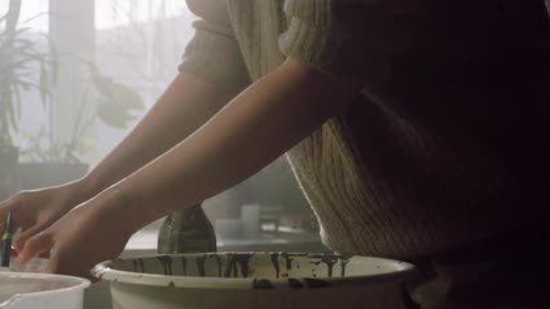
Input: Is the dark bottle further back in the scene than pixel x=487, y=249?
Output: yes
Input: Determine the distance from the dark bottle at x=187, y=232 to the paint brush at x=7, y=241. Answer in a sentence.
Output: That's roughly 0.53m.
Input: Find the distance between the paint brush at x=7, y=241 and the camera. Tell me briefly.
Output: Close to 1.17m.
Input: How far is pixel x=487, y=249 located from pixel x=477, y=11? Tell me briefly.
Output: Best guess: 0.26m.
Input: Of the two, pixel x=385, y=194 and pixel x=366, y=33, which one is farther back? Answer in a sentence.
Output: I'd go with pixel x=385, y=194.
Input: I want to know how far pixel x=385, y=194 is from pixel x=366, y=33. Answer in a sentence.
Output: I get 0.28m.
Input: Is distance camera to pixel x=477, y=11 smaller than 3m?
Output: yes
